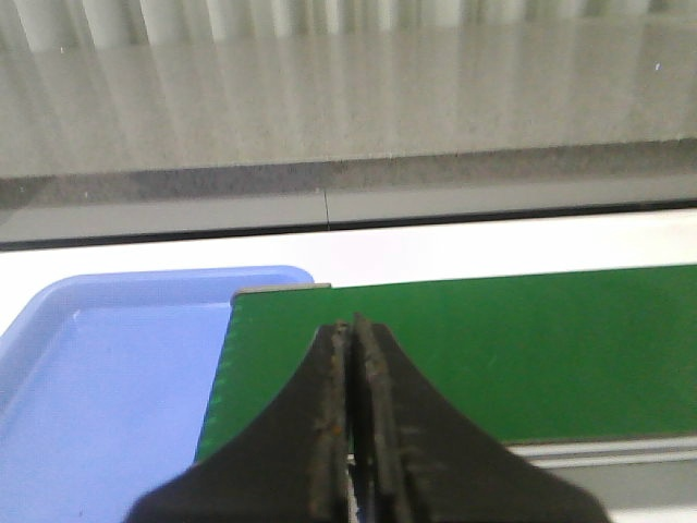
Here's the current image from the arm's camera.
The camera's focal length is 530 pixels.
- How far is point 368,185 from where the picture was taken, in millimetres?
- Roughly 580 mm from the viewpoint.
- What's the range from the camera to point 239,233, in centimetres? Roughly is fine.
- Close to 62 cm.
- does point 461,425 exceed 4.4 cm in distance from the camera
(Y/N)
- Y
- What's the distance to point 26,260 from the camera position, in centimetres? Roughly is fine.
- About 60 cm.
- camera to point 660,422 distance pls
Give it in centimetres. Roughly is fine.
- 30 cm.
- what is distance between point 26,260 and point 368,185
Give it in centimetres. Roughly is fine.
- It's about 39 cm.
